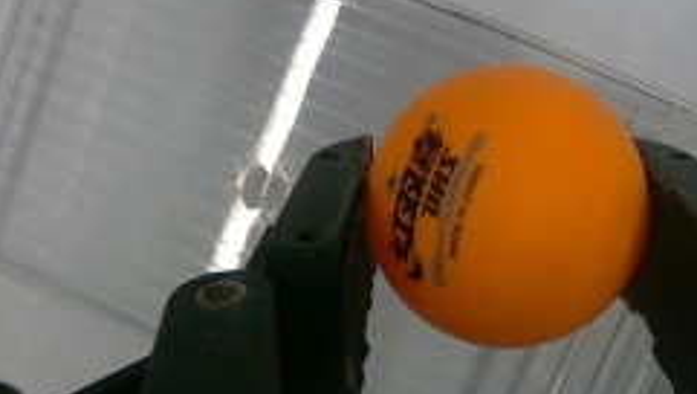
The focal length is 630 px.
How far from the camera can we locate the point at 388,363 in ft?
0.808

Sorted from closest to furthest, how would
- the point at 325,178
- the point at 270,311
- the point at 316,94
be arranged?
1. the point at 270,311
2. the point at 325,178
3. the point at 316,94

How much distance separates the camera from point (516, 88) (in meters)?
0.080

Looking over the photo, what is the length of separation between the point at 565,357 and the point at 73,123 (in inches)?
8.45

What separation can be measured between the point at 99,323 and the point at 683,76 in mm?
249

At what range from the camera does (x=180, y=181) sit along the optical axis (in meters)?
0.261

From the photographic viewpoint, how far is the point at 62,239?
28.2cm

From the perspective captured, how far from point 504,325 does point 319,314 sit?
0.073 ft

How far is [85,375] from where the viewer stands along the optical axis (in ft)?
0.944

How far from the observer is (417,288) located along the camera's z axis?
7.8 centimetres

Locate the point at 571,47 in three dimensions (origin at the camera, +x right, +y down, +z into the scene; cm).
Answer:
(7.8, -5.2, 21.0)

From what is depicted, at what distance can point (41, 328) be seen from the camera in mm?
291

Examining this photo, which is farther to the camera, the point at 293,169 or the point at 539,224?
the point at 293,169

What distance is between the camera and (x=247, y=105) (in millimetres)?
247

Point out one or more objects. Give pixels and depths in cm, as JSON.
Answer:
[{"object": "printed orange ball", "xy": [504, 201], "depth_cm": 7.1}]

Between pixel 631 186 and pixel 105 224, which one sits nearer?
pixel 631 186

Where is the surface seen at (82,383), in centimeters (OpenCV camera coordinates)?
(-10.9, 7.7, 28.9)

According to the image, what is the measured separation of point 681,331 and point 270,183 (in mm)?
190
